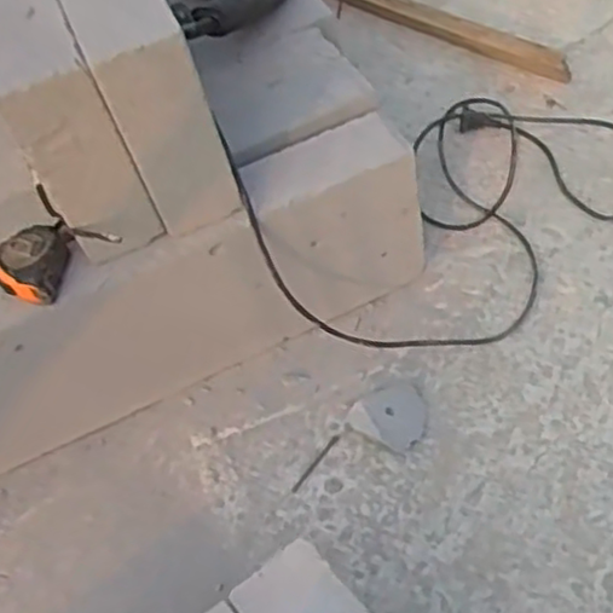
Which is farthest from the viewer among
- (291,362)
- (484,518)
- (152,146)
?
(291,362)

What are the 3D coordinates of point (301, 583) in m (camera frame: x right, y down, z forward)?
(-0.002, 0.212, 0.627)

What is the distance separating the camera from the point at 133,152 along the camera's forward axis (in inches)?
27.90

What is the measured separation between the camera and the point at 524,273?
95.8 cm

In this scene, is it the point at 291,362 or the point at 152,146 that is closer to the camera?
the point at 152,146

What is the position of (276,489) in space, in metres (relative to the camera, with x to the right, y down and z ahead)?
(-0.029, 0.188, 0.848)

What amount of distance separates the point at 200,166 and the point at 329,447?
0.319m

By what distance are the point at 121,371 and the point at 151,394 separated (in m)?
0.053

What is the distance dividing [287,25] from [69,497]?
0.579 metres

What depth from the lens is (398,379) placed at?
0.900m

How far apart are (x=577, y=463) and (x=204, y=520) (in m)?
0.378

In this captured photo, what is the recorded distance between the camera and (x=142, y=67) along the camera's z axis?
652 millimetres

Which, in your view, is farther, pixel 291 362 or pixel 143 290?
pixel 291 362

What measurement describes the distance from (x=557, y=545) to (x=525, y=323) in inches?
10.46

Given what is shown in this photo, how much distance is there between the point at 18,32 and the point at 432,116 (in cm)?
61.8

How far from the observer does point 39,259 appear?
78.3 centimetres

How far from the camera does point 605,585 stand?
2.361 ft

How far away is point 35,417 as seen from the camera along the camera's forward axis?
88.1cm

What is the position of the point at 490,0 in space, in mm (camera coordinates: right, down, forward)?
(284, -466, 1260)

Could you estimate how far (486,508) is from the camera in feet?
2.587

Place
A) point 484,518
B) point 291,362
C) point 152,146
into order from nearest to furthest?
point 152,146 < point 484,518 < point 291,362

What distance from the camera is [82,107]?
0.659 metres
